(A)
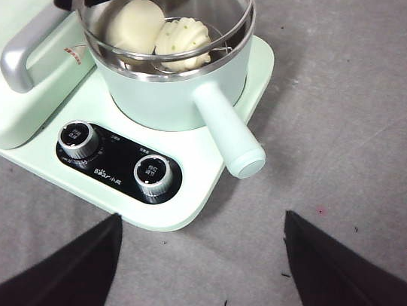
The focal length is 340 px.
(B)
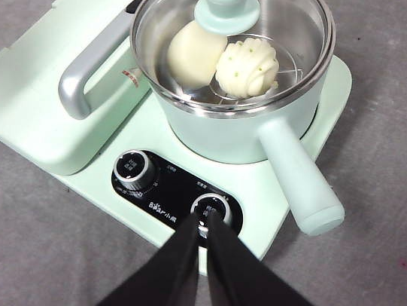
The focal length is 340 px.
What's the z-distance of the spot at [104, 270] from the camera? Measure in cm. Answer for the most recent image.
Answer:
34.1 cm
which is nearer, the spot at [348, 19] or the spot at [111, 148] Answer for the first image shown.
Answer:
The spot at [111, 148]
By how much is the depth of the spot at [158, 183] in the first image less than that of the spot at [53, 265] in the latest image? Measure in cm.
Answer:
5.6 cm
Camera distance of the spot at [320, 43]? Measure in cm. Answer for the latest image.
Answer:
26.4 cm
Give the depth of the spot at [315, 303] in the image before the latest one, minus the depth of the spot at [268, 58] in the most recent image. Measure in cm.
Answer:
-19.1 cm
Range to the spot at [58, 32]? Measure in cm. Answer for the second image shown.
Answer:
38.4 cm
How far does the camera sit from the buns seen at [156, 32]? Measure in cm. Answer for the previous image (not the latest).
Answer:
32.8 cm
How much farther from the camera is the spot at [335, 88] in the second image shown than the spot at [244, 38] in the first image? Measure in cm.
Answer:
4.7 cm
